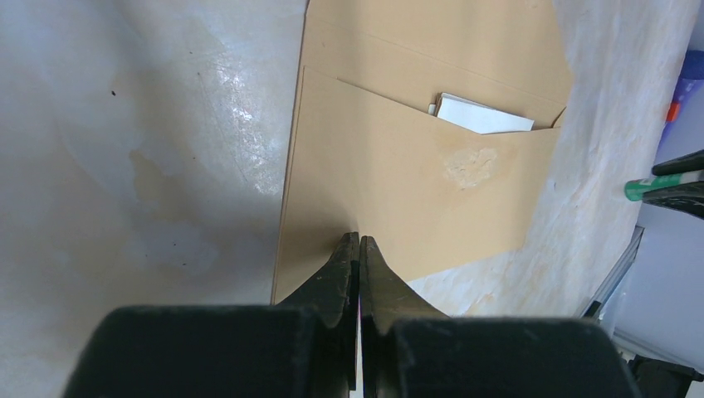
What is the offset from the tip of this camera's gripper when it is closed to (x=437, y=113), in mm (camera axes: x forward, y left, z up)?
(17, -37, 59)

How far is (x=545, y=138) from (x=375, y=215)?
163 mm

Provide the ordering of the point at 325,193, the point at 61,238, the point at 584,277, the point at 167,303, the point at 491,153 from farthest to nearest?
the point at 584,277
the point at 491,153
the point at 325,193
the point at 167,303
the point at 61,238

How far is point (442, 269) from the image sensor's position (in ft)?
0.70

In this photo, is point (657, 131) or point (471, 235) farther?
point (657, 131)

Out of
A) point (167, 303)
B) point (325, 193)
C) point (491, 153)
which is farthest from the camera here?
point (491, 153)

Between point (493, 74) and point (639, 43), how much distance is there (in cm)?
25.8

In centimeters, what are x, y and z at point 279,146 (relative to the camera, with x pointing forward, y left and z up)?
(11.9, 2.6, 1.7)

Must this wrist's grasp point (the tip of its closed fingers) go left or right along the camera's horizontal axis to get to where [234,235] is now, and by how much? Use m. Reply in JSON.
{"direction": "left", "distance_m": 0.040}

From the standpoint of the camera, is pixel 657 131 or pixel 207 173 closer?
pixel 207 173

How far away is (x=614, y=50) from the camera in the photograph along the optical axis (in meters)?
0.30

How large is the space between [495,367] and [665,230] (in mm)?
838

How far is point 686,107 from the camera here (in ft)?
1.82

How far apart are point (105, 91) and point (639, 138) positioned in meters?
0.56

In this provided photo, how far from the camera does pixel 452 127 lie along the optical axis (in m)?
0.18

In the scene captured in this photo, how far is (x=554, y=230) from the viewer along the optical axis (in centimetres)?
33.2

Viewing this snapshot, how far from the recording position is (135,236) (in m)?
0.10

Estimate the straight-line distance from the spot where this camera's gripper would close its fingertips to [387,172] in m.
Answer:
0.03

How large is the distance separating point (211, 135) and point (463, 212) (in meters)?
0.15

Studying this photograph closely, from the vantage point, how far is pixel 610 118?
34.5 centimetres

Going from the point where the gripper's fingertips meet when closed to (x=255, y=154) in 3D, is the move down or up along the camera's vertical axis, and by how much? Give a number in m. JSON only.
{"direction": "up", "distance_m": 0.033}

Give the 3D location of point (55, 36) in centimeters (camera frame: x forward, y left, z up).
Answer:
(7.5, 6.4, 3.5)

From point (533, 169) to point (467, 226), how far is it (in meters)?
0.08

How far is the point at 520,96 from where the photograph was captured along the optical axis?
214 mm

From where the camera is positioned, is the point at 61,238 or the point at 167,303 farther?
the point at 167,303

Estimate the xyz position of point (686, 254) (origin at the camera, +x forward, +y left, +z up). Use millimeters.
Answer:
(648, -601, -101)

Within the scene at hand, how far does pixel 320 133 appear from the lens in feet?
0.42
